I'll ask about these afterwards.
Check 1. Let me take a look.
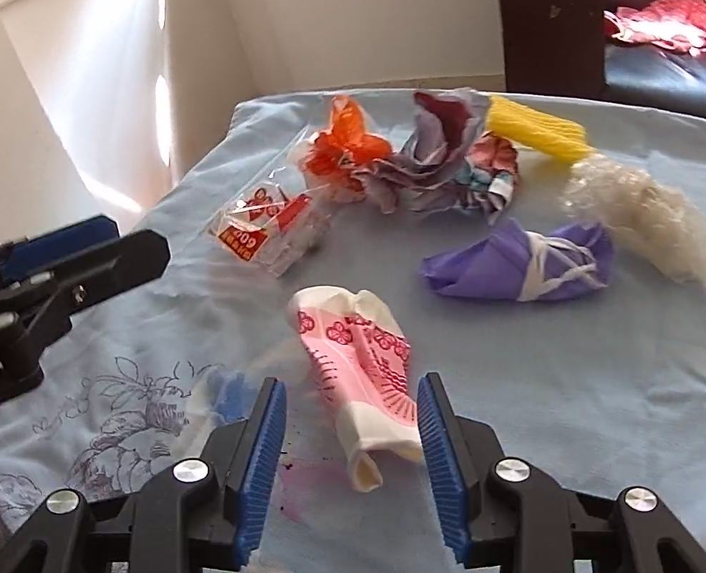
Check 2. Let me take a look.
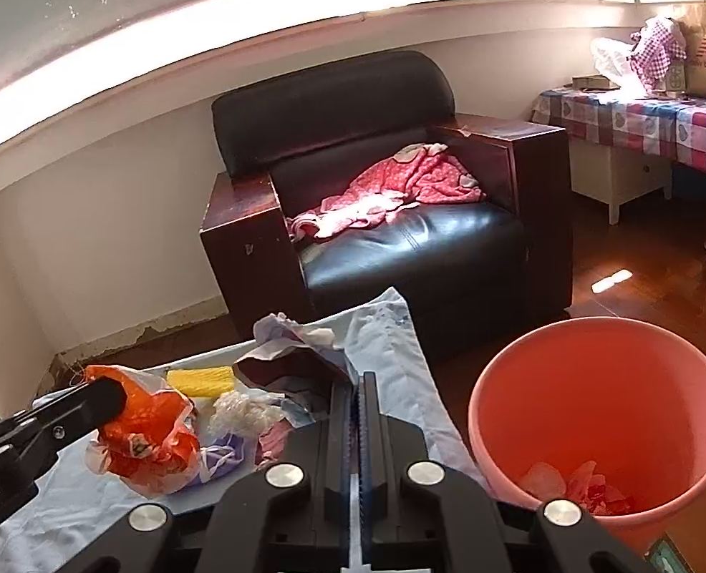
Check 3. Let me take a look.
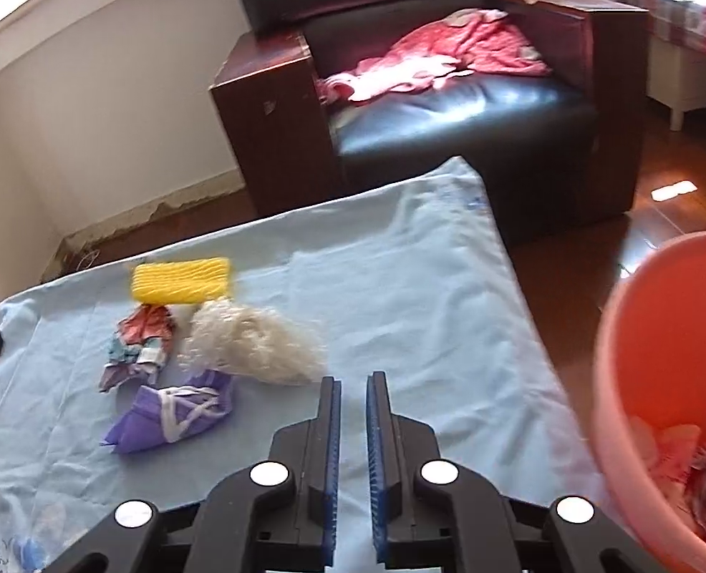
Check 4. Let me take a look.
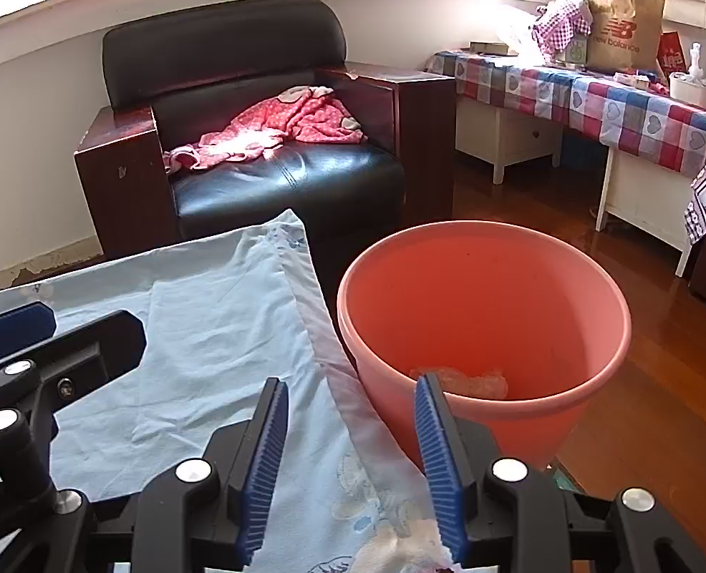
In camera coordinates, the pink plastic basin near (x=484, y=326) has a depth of 437 mm.
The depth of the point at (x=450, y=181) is 1160 mm.
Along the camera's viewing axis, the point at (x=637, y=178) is 1189 mm out.
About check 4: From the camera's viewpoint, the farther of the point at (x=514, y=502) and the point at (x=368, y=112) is the point at (x=368, y=112).
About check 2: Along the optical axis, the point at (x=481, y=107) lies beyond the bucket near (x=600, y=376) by 1266 mm.
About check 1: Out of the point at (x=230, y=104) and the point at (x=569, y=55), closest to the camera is the point at (x=569, y=55).
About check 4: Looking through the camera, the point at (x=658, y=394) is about 801 mm away.
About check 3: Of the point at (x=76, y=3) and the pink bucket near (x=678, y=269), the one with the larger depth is the point at (x=76, y=3).
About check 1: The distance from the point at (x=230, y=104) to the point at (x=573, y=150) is 1519 mm.
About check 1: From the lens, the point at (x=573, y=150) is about 248 mm away.
